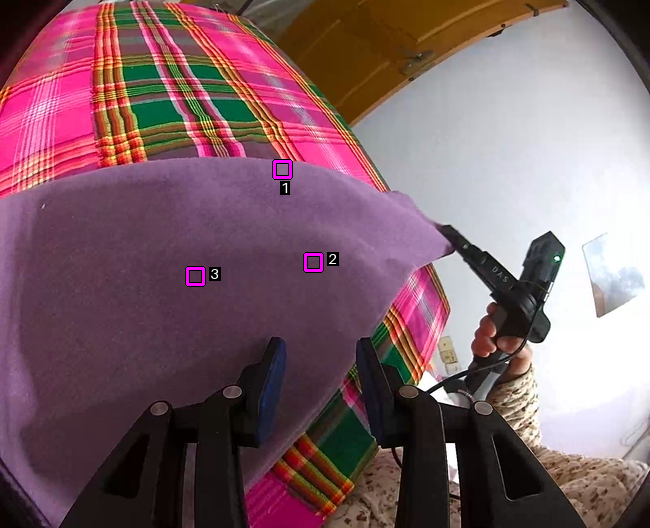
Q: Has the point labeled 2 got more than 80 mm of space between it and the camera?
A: yep
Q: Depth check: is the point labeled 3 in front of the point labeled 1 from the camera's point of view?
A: yep
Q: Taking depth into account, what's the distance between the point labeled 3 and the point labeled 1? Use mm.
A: 90
